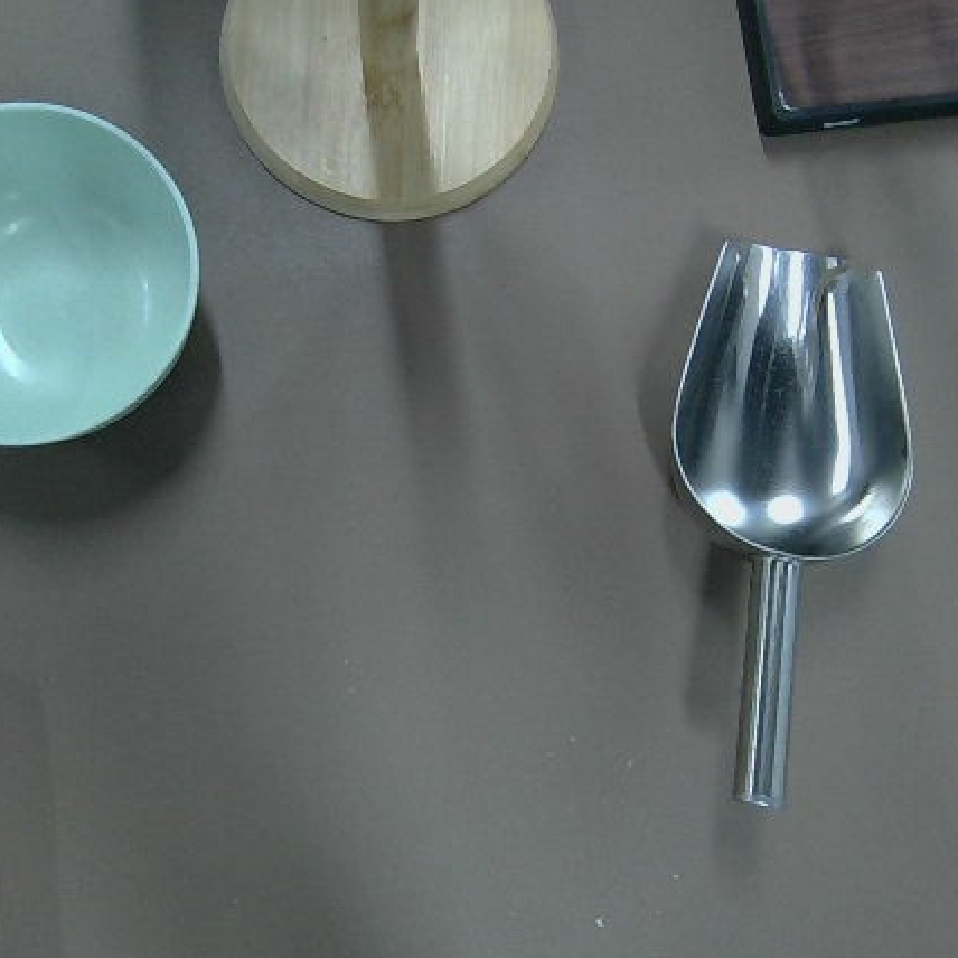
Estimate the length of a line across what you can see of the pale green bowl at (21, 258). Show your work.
Real size ≈ 13.3 cm
Edges: (20, 104), (20, 444)
Size in pixels = 444 − 104 = 340 px
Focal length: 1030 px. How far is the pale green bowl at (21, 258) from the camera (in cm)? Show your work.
Depth = focal length × real size / size in pixels = 1030 × 13.3 / 340 = 40.3 cm
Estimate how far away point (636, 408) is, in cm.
45.4
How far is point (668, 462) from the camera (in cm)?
45.2
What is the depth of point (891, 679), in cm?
44.4
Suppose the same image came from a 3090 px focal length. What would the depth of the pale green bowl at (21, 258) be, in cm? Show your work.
Depth = focal length × real size / size in pixels = 3090 × 13.3 / 340 = 120.9 cm
